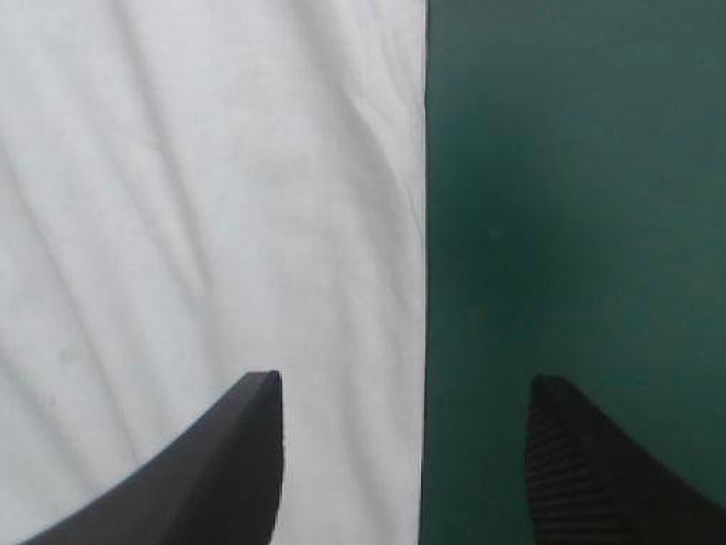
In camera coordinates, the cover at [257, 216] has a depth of 22.1 cm.
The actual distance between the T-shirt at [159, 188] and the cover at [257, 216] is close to 3.2 cm.
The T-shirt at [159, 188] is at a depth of 22.2 cm.
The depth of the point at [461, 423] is 23.4 cm.
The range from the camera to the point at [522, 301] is 22.2 cm.
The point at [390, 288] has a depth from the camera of 21.6 cm.
